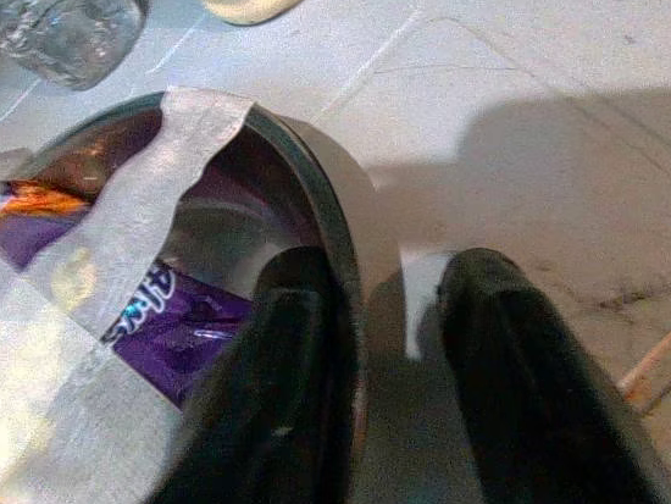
Find the round metal bowl. Give the pixel, then the depth in millimetres. If something is missing from the image, reply "skip". Answer: (325, 214), 104 mm
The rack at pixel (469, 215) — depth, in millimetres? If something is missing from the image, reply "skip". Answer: skip
If you measured straight from pixel (138, 320) to pixel (331, 92) with a ruler, what would you get, in millimetres? Answer: around 90 mm
